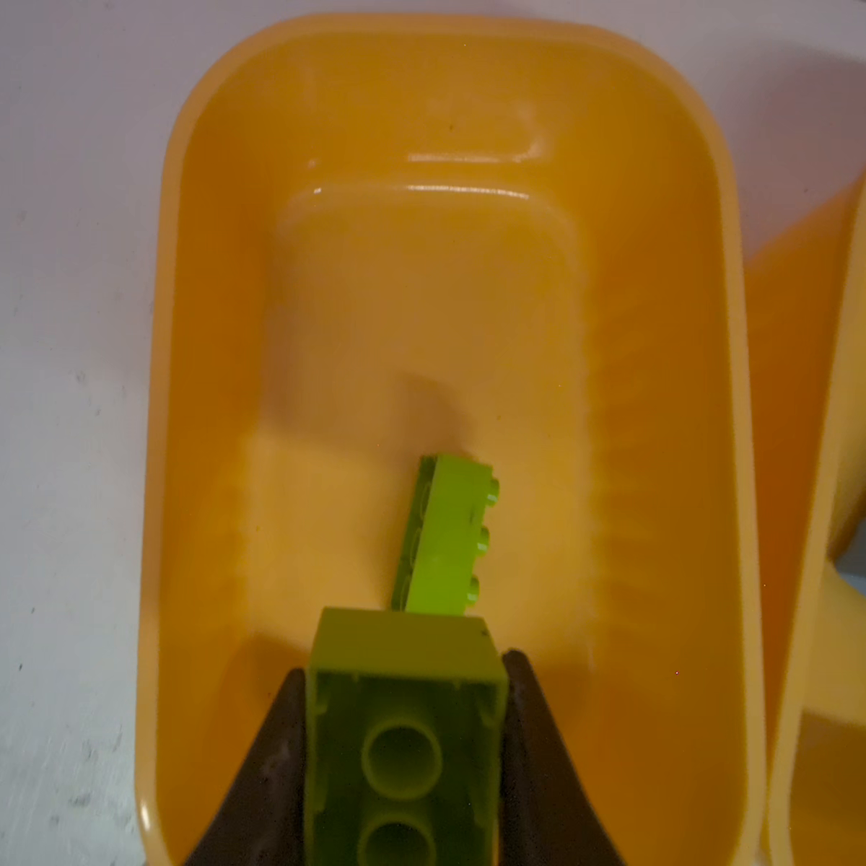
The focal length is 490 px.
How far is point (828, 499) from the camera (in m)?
0.13
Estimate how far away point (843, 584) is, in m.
0.19
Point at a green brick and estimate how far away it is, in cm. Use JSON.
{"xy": [401, 751], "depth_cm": 7.6}
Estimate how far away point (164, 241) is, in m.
0.13
